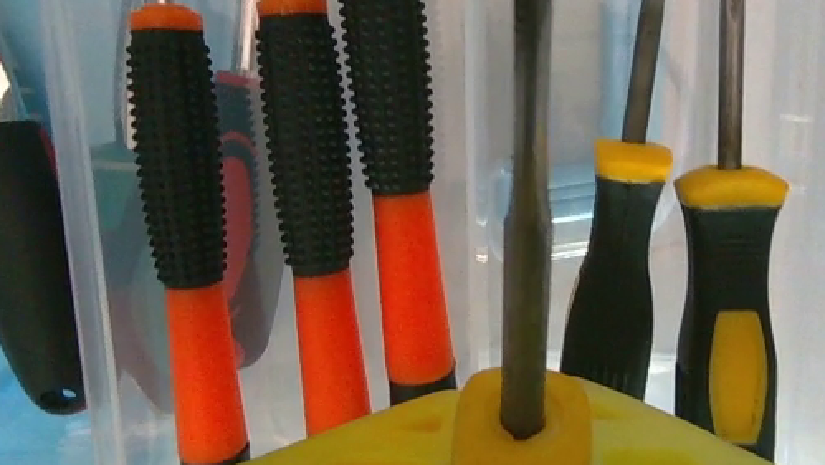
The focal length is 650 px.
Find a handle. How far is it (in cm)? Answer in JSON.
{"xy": [17, 222], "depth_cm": 14.2}
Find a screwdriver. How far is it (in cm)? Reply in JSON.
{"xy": [729, 199], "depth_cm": 10.2}
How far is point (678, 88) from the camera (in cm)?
21.4
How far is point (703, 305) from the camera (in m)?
0.10
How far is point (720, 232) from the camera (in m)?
0.10
